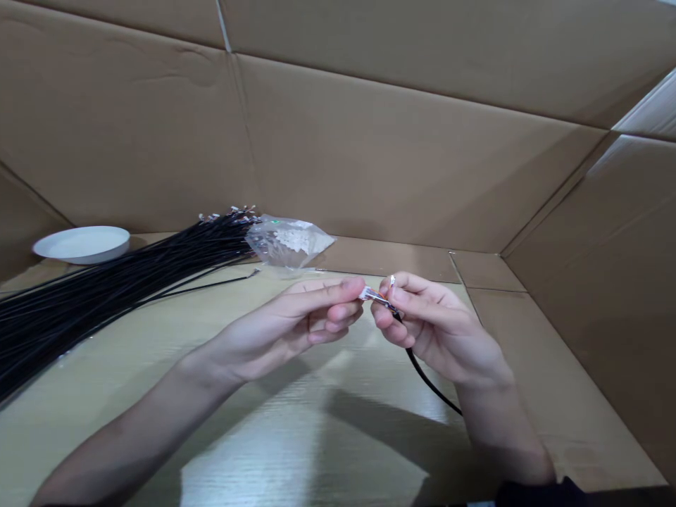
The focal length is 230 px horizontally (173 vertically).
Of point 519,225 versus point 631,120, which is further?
point 519,225

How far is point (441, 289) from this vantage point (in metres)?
0.18

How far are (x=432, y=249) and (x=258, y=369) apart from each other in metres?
0.59

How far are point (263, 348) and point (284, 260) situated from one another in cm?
38.8

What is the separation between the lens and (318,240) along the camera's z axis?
62.1cm

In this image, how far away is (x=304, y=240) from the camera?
24.28 inches

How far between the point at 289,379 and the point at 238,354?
25.3cm

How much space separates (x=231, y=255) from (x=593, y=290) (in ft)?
2.50

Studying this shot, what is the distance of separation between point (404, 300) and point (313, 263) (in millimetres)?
429

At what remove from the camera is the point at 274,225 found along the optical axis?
0.52 m

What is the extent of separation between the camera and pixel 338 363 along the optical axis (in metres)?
0.37

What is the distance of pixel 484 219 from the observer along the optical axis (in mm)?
563

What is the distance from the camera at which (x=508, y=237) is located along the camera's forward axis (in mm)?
592

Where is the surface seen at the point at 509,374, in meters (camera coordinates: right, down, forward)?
(0.132, 0.125, 0.156)

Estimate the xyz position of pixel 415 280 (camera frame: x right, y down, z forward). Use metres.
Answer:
(0.065, 0.029, 0.181)

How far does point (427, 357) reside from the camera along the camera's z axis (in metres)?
0.18

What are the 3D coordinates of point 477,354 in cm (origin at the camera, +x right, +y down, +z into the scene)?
(9.7, 9.4, 14.4)

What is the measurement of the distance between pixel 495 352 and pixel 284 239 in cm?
54.6

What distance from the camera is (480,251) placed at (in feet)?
2.15
